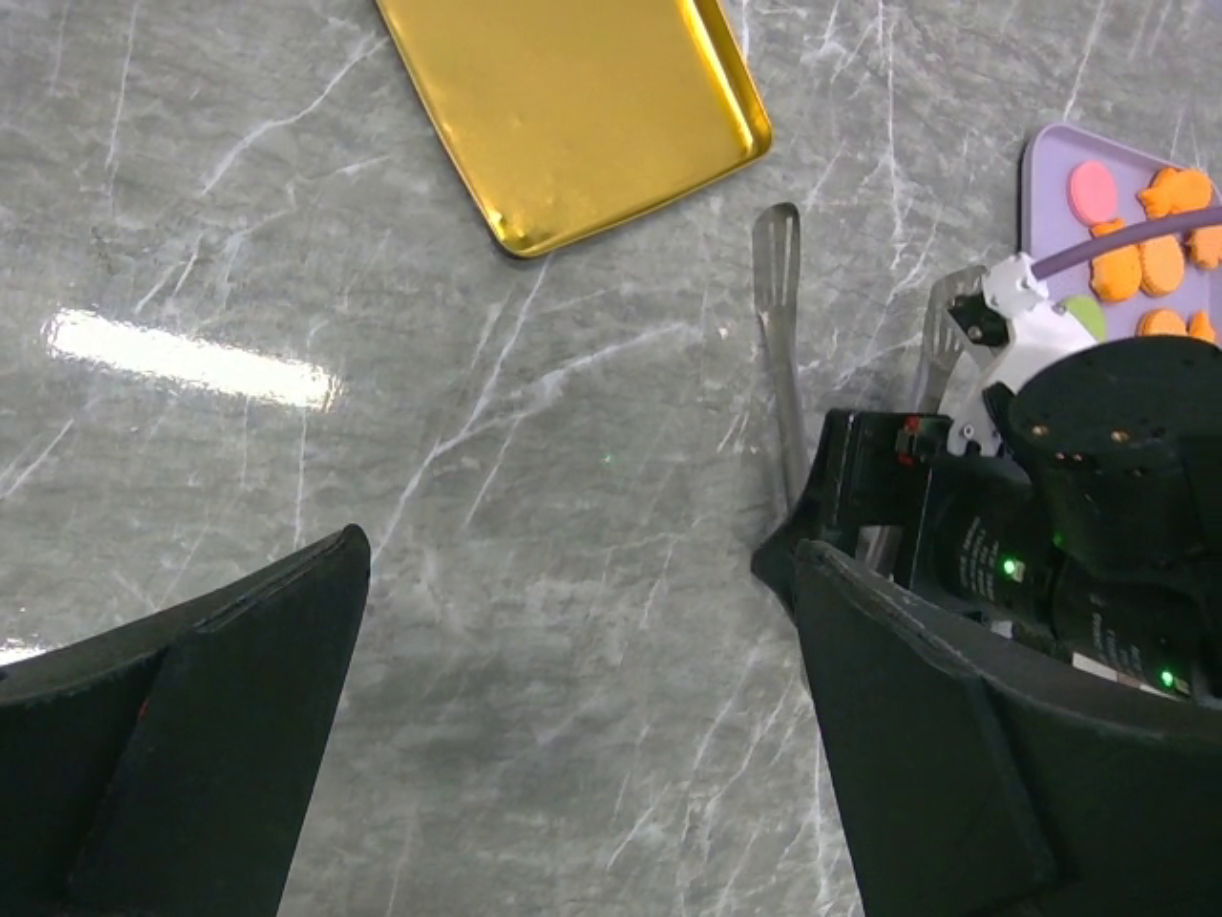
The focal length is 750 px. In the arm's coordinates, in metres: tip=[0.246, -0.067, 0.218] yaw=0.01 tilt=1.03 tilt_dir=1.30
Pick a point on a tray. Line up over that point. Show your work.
Tray: pixel (579, 115)
Where the gripper would land: (406, 535)
Offset right in the picture ≈ 0.076 m
Offset up in the picture ≈ 0.212 m
Picture right, in the arm's axes = (cos(yaw), sin(yaw)) = (cos(0.01), sin(0.01)) = (1.000, 0.010)
Picture up, in the arm's axes = (-sin(yaw), cos(yaw)) = (-0.010, 1.000)
Move = offset right × picture right + offset up × picture up = 0.076 × (1.000, 0.010) + 0.212 × (-0.010, 1.000) = (0.074, 0.213) m
New position = tip + move = (0.246, -0.067) + (0.074, 0.213) = (0.320, 0.146) m
Distance to move = √(0.074² + 0.213²) = 0.225 m
Lined up before moving (within 0.02 m)? 0.225 ≥ 0.02, so no
